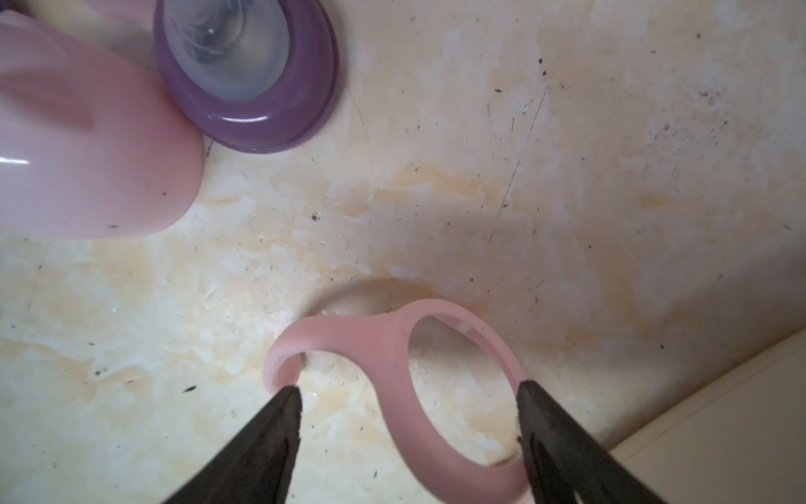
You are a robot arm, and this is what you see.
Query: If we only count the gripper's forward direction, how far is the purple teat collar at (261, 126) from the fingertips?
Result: 5.1 centimeters
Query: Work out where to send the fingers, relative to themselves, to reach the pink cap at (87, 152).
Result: left by 9.6 centimeters, up by 7.4 centimeters, forward by 2.4 centimeters
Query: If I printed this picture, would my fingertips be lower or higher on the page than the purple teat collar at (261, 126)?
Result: lower
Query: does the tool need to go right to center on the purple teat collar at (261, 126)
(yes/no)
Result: no
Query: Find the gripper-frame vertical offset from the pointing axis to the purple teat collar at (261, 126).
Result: up by 7.9 centimeters
